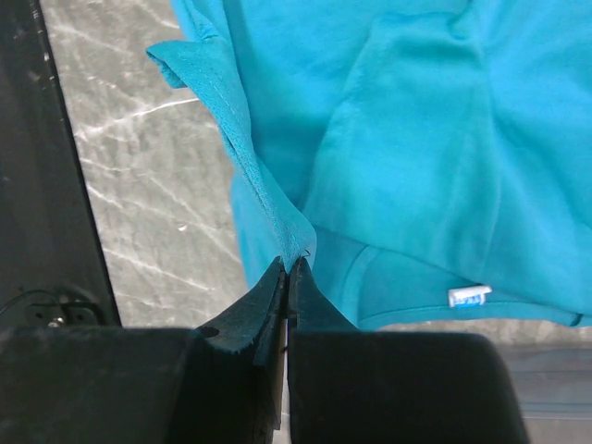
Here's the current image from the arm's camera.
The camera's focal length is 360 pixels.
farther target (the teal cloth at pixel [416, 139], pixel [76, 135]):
pixel [76, 135]
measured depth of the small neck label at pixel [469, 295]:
10 inches
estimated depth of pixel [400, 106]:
9 inches
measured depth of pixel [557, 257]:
9 inches
